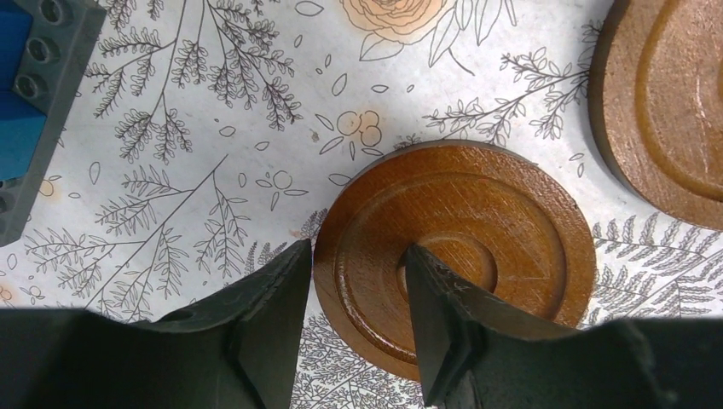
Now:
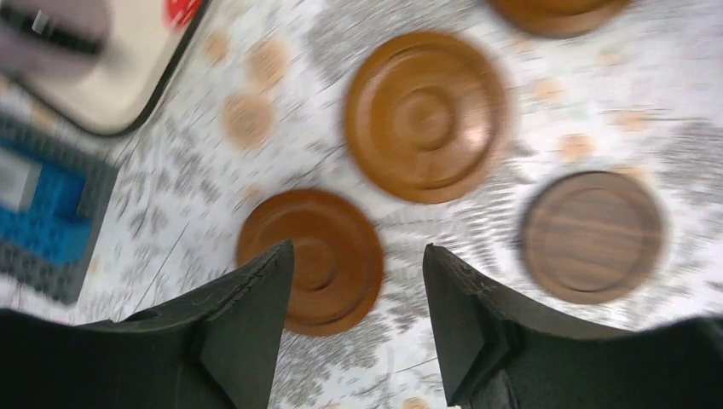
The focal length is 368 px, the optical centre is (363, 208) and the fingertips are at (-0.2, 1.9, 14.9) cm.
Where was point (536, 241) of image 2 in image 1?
out of view
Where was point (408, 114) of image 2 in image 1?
out of view
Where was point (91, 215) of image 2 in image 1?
[46, 97]
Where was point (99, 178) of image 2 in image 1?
[62, 23]
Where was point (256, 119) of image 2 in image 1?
out of view
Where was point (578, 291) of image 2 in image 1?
out of view
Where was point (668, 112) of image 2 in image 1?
out of view
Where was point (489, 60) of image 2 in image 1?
out of view
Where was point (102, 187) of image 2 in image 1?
[69, 43]
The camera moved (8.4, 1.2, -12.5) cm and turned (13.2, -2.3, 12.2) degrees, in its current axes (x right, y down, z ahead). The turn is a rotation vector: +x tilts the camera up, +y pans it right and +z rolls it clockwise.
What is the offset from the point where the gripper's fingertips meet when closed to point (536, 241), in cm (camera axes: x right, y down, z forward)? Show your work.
Match in image 1: out of view, so can't triangulate
Depth by eye ≈ 24.3 cm
Right of the camera = (x − centre x) × depth / focal length = (536 − 363) × 24.3 / 368 = 11.4 cm
Down from the camera = (y − centre y) × depth / focal length = (241 − 208) × 24.3 / 368 = 2.2 cm
From the fingertips = (right, down, depth) − fingertips = (11.4, 2.2, 24.3) − (-0.2, 1.9, 14.9) = (11.6, 0.3, 9.4) cm
Between the fingers? no
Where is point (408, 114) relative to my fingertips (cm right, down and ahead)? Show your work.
Match in image 1: out of view, so can't triangulate
Depth by eye ≈ 23.9 cm
Right of the camera = (x − centre x) × depth / focal length = (408 − 363) × 23.9 / 368 = 2.9 cm
Down from the camera = (y − centre y) × depth / focal length = (114 − 208) × 23.9 / 368 = -6.1 cm
From the fingertips = (right, down, depth) − fingertips = (2.9, -6.1, 23.9) − (-0.2, 1.9, 14.9) = (3.1, -8.0, 9.0) cm
Between the fingers? no
